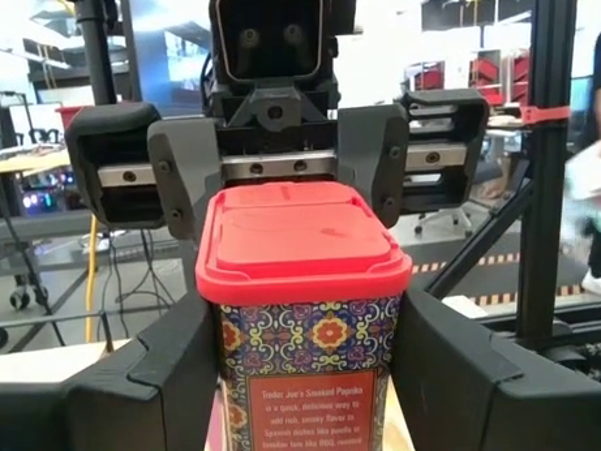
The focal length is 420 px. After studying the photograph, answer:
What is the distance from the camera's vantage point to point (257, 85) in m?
0.192

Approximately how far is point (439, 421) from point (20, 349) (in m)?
2.678

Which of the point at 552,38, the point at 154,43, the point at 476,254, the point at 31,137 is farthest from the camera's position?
the point at 31,137

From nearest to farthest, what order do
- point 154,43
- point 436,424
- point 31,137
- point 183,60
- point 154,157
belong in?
point 436,424
point 154,157
point 154,43
point 183,60
point 31,137

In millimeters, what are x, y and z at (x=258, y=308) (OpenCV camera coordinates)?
(-9, 17, 85)

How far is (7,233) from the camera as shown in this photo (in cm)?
198.2

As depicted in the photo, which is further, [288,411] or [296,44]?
[296,44]

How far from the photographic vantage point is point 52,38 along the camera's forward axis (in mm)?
4341

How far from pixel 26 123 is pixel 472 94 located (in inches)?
203.36

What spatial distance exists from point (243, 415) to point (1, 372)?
385 millimetres

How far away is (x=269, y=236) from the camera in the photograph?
95 millimetres

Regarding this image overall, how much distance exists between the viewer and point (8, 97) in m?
4.208

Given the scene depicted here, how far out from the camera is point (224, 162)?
7.29 inches

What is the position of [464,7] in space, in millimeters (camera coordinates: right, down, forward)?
(1763, -2363, 4705)

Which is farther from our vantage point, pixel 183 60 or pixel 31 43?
pixel 31 43

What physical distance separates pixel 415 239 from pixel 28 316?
2.736 meters

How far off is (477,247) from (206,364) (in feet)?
1.704

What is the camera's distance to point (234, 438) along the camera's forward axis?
0.096 m

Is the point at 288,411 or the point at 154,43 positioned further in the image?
the point at 154,43

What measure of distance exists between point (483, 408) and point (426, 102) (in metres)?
0.143

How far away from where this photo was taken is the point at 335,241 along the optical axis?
9.4 centimetres

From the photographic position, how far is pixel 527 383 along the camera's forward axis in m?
0.060

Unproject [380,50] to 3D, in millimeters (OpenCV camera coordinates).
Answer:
(868, -1944, 4763)
